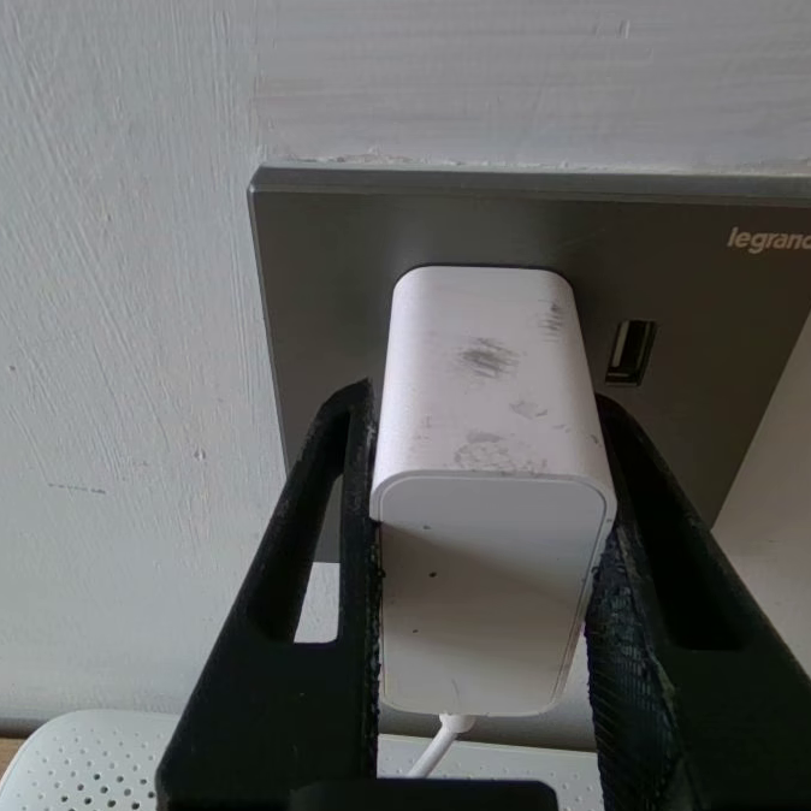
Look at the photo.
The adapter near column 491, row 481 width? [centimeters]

Looks like 3.0 centimeters.

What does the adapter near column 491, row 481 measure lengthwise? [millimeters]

Best guess, 69 millimeters.

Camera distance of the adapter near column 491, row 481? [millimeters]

Roughly 92 millimeters from the viewpoint.

